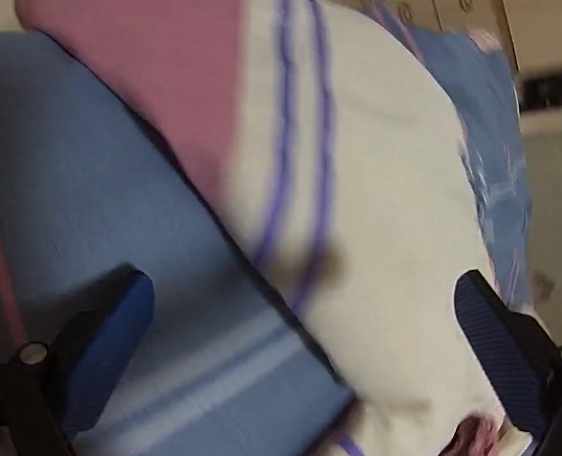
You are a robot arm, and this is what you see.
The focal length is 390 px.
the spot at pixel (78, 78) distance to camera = 4.1 in
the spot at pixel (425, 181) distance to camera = 7.3 in
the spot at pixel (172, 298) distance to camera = 4.6 in
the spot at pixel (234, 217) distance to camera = 5.2 in
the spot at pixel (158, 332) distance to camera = 4.3 in
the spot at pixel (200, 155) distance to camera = 4.9 in
